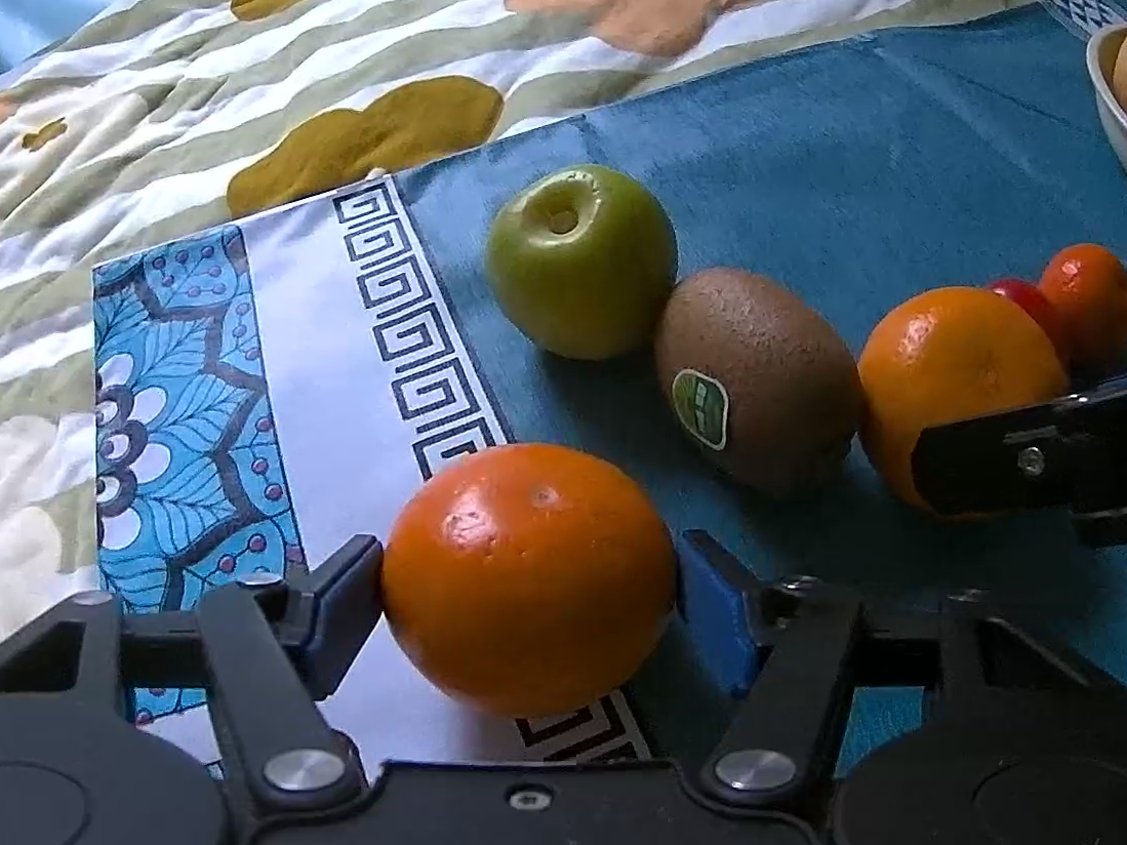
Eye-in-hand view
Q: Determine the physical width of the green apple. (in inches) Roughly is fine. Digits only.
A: 2
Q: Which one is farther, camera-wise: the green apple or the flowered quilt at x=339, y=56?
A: flowered quilt
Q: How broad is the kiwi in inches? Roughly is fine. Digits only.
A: 2
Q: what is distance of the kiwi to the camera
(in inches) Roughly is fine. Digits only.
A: 7
